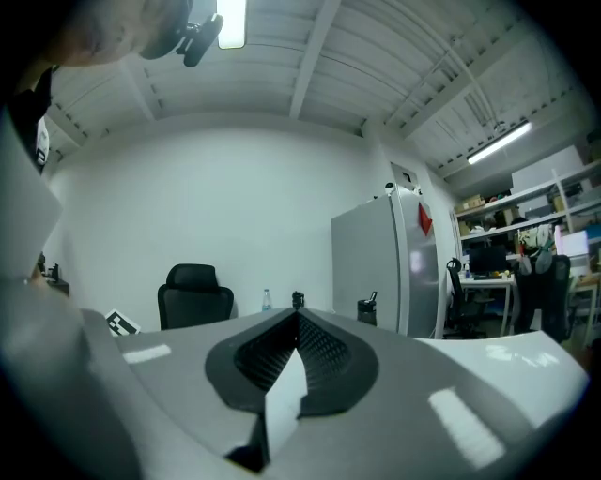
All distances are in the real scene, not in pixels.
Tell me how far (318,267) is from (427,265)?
0.72 meters

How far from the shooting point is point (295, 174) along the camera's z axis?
3.839 feet

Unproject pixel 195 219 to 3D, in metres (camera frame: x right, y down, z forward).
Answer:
(-0.771, -0.136, 0.907)

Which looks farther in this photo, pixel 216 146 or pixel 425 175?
pixel 425 175

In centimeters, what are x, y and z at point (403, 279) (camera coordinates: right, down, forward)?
(45.2, 18.3, 52.8)

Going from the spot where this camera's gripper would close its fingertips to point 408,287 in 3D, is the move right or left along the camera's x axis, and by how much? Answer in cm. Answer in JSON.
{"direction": "right", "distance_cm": 46.7}

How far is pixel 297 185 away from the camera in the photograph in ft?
3.79

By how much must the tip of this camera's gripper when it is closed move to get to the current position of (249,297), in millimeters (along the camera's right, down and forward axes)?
(-348, 364, 810)

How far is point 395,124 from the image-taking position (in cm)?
140.0

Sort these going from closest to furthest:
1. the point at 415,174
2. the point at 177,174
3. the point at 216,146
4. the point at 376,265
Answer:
the point at 376,265, the point at 177,174, the point at 216,146, the point at 415,174

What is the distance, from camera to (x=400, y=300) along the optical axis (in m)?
0.53

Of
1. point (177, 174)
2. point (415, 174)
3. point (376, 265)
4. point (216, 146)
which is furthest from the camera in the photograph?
point (415, 174)

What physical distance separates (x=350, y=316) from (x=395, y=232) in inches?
22.24

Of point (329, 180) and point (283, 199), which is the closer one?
point (283, 199)

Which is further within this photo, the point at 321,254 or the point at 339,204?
the point at 339,204

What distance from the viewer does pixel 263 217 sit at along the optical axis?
1.04m

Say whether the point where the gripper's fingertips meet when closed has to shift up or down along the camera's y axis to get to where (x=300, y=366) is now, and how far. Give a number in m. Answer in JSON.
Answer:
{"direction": "down", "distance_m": 0.443}

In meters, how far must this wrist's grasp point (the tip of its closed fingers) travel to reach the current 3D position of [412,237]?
0.70

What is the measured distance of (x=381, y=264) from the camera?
642 mm

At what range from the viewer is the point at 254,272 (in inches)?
37.59

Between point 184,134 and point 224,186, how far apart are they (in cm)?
83.1

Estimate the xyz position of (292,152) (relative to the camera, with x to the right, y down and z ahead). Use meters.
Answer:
(-0.071, -0.807, 1.210)

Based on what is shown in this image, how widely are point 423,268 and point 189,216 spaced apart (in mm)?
1530

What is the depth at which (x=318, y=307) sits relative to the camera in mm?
1021

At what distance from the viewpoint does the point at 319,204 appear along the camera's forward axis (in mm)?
1177

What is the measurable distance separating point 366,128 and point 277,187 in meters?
1.46

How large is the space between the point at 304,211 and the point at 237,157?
29.91 inches
